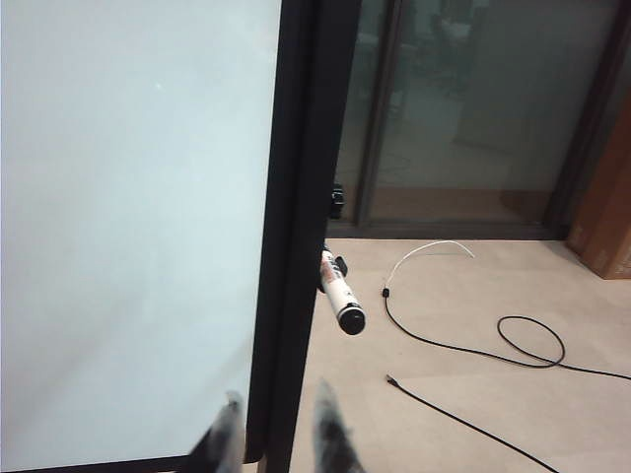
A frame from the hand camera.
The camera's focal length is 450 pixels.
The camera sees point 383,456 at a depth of 112 cm.
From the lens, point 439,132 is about 201 cm away.
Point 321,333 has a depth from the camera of 150 cm.
